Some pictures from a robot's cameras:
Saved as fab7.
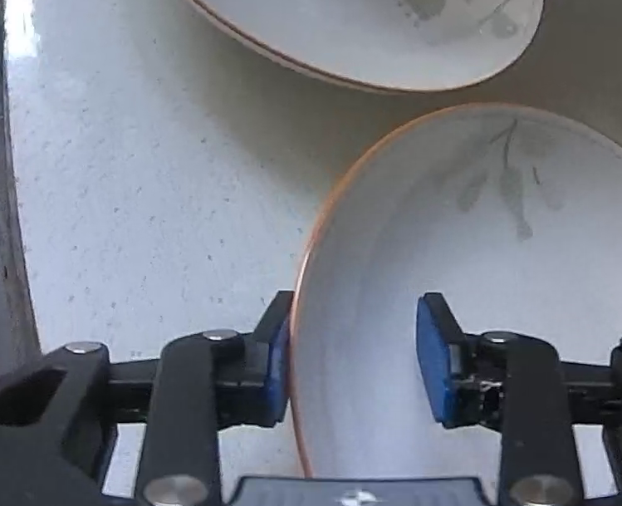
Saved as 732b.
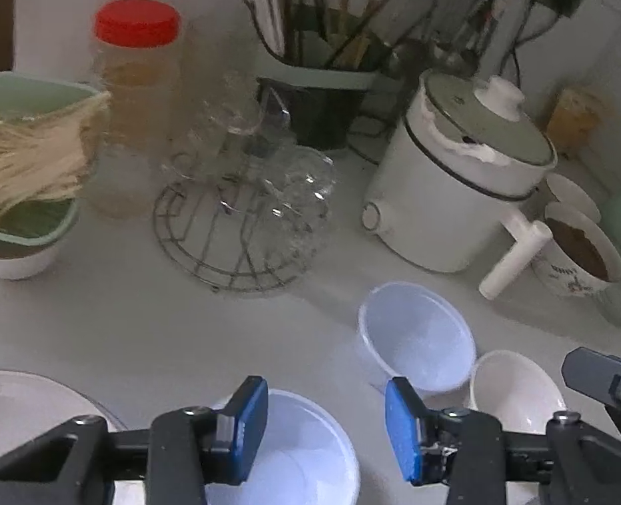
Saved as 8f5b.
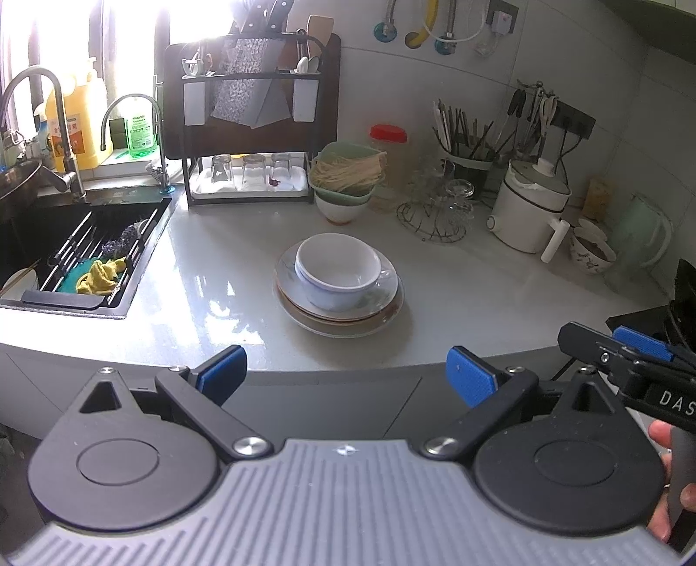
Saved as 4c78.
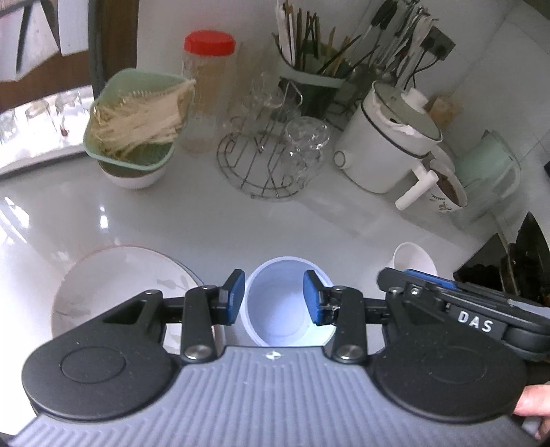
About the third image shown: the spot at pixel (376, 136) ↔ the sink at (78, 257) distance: 79.5 centimeters
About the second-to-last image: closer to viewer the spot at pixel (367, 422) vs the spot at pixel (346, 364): the spot at pixel (346, 364)
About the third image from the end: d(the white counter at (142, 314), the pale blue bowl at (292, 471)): 18.2 centimeters
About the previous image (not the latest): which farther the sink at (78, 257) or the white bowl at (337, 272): the sink
